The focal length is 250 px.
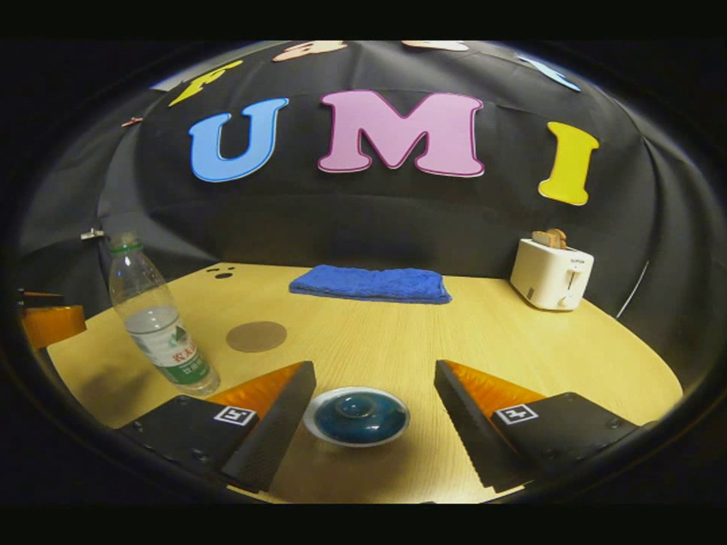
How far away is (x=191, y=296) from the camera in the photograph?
0.49 meters

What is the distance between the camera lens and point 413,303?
1.623 ft

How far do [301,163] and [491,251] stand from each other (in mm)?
582

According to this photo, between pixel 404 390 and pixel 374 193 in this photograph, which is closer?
pixel 404 390

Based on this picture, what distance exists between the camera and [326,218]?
630 mm

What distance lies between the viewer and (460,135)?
0.47 meters

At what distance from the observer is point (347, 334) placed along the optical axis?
379 mm

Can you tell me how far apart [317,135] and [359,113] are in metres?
0.12

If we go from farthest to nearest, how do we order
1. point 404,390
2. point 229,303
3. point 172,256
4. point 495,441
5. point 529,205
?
point 172,256 → point 529,205 → point 229,303 → point 404,390 → point 495,441

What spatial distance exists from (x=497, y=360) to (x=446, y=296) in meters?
0.23

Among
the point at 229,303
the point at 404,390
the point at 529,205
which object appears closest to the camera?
the point at 404,390

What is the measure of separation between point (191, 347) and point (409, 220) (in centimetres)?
56.1

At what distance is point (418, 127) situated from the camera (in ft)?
1.59

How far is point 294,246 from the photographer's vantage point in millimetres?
684

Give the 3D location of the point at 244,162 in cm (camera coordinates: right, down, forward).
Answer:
(-33.3, -34.6, 54.9)

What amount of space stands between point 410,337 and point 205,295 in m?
0.48

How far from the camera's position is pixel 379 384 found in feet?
0.85

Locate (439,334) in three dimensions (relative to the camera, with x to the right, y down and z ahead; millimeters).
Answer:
(124, 116, 371)

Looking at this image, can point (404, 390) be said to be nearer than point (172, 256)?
Yes

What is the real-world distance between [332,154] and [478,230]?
443 millimetres

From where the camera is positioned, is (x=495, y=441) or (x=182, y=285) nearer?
(x=495, y=441)

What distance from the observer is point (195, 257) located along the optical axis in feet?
2.36

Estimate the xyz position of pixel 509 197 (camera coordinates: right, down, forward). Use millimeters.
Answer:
(379, -226, 525)
